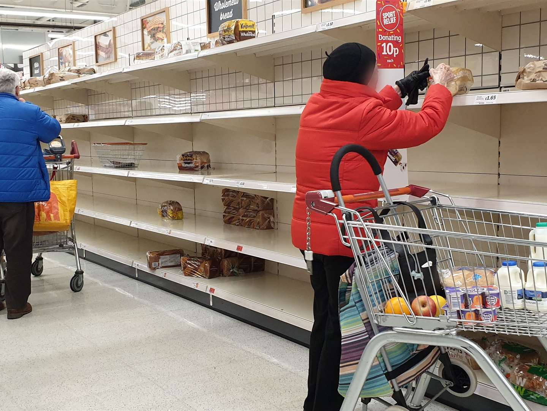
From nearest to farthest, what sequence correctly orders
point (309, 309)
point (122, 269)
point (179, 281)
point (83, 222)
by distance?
point (309, 309)
point (179, 281)
point (122, 269)
point (83, 222)

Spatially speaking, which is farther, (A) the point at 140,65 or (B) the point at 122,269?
(B) the point at 122,269

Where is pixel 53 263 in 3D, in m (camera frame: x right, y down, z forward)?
(-2.38, 0.63, 6.13)

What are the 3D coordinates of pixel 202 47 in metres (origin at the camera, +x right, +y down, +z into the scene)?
(-0.55, -1.21, 4.35)

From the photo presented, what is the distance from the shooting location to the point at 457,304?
1608 millimetres

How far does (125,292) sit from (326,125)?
316 cm

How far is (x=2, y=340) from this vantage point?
3731mm

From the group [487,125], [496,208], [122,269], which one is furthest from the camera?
[122,269]

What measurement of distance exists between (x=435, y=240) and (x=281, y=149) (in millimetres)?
2278

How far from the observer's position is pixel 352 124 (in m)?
2.20

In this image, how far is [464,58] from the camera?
3.04 m

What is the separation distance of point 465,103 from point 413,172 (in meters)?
1.05

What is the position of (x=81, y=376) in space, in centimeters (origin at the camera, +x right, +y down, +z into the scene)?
(-106, 94, 310)

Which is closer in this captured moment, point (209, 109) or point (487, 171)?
point (487, 171)

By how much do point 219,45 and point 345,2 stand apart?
91 centimetres

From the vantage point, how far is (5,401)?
281 cm

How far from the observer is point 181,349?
3473 mm

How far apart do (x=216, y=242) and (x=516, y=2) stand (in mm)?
2404

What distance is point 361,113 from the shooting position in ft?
7.12

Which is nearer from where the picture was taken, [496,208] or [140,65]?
[496,208]

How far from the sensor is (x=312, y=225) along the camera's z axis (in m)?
2.35

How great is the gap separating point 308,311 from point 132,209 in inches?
123

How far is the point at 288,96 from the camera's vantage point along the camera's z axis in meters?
4.21
